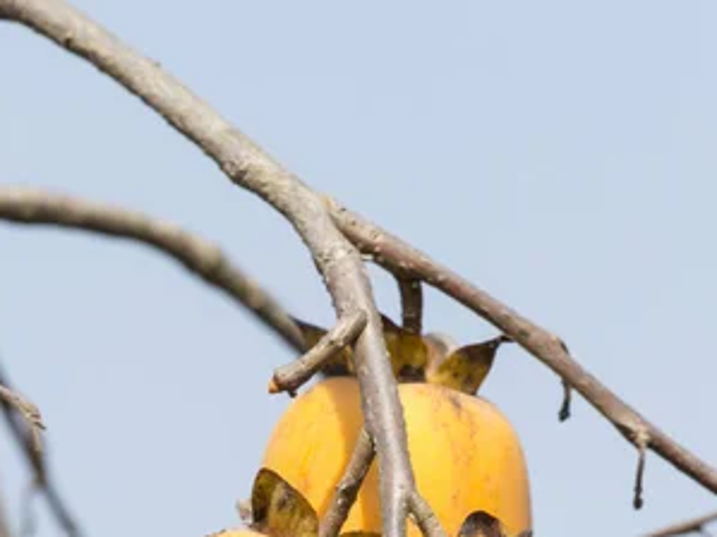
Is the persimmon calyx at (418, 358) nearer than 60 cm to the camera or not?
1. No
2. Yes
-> 1.
